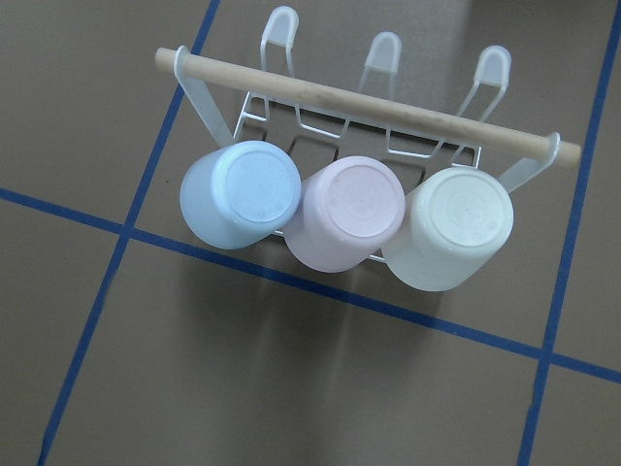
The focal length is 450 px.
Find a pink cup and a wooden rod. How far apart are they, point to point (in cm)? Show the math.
Pink cup: at (350, 213), depth ≈ 26.2 cm
Wooden rod: at (460, 130), depth ≈ 25.2 cm
Difference in the image plane ≈ 7.6 cm
Depth difference = 26.2 - 25.2 = 1.0 cm
Straight-line distance = √(difference in the image plane² + depth difference²) = √(7.6² + 1.0²) = 7.7 cm
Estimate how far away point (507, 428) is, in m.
0.387
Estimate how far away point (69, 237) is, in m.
0.425
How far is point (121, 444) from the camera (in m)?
0.392
